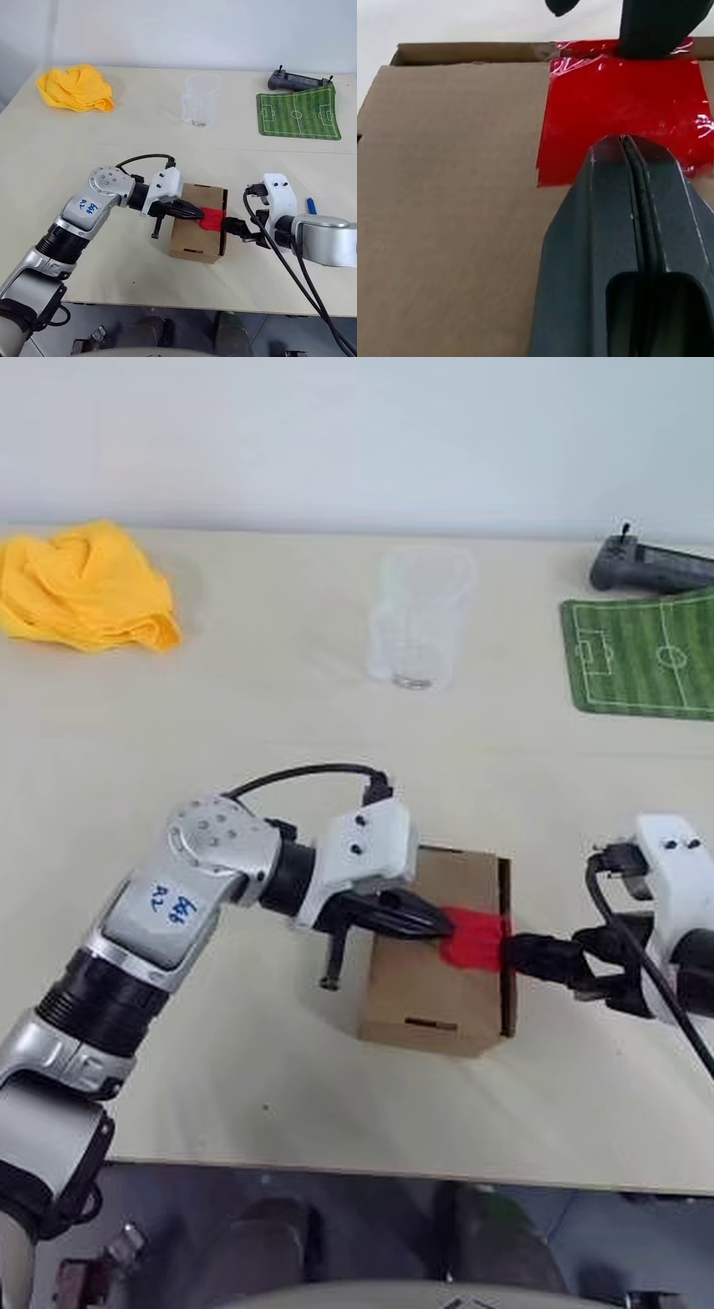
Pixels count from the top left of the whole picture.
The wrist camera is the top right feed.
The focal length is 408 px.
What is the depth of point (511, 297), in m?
0.08
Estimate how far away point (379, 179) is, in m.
0.10
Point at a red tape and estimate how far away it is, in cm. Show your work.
Position in the image: (624, 107)
Opposite edges: (543, 114), (709, 104)
Span in pixels = √((709 - 543)² + (114 - 104)²) = 166 px
True span ≈ 4.7 cm
Distance from the camera = focal length · true span / span in pixels = 408 · 4.7 / 166 = 11.6 cm
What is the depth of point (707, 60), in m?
0.13
